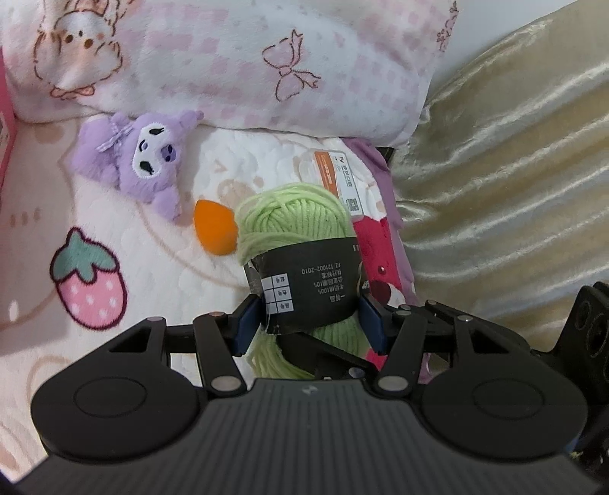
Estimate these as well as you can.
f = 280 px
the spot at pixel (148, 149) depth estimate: 19.4 centimeters
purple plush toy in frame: yes
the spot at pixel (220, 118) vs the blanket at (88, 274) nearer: the blanket at (88, 274)
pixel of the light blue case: not in frame
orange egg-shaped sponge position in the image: (213, 229)
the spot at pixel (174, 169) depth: 21.3 centimeters
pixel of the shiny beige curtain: (506, 171)
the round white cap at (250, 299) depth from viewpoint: not visible
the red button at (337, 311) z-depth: red button not found
